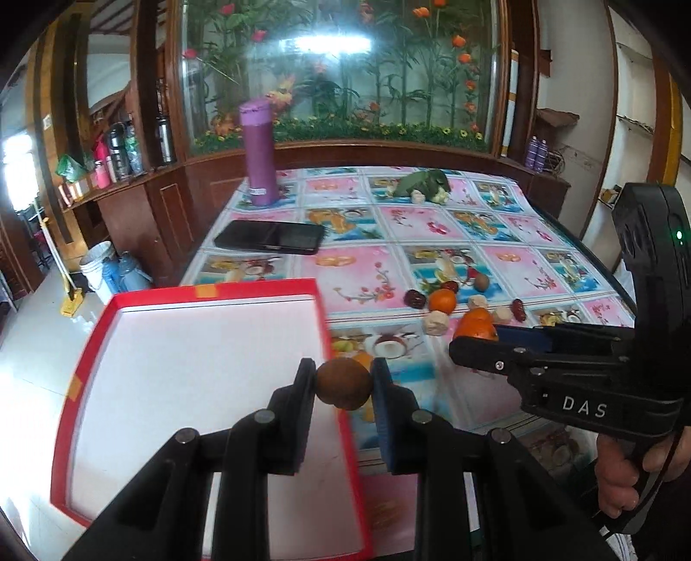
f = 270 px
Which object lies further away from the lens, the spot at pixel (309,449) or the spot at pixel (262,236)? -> the spot at pixel (262,236)
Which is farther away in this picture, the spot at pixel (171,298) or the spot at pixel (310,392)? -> the spot at pixel (171,298)
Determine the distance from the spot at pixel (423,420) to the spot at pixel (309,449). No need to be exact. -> 13 cm
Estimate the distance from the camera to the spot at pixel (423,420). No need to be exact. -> 7 cm
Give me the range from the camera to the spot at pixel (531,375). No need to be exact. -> 8 cm
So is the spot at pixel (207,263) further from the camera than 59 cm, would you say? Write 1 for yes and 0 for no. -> 0
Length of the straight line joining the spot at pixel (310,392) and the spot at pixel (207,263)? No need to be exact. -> 31 cm
